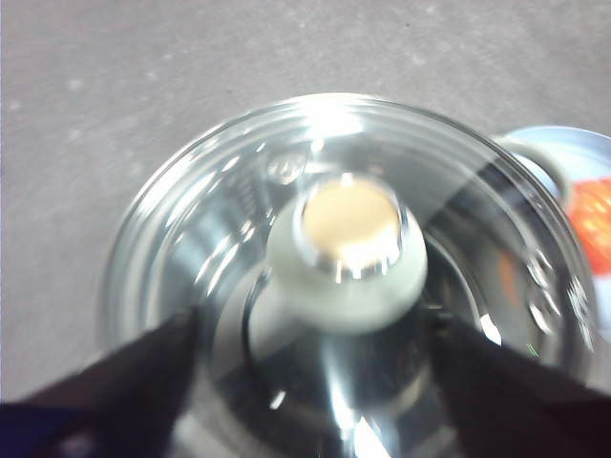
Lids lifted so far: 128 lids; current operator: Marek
**Question:** What's the depth to the point at x=65, y=420? A rough figure will do. Write numbers in words.
**Answer:** Seven centimetres

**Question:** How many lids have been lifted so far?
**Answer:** So far, 128 lids have been lifted.

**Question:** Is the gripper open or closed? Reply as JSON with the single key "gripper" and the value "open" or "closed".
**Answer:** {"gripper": "open"}

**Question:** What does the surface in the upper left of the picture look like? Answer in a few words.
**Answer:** a plain grey surface

**Question:** Give an estimate of the distance between the knob at x=346, y=256 and the point at x=554, y=118. A rough figure will do. Write numbers in words.
**Answer:** Thirty-eight centimetres

**Question:** In terms of distance to the camera, which is greater: the point at x=97, y=176 or the knob at x=346, y=256?
**Answer:** The point at x=97, y=176

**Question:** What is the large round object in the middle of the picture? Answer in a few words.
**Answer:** a clear pot lid

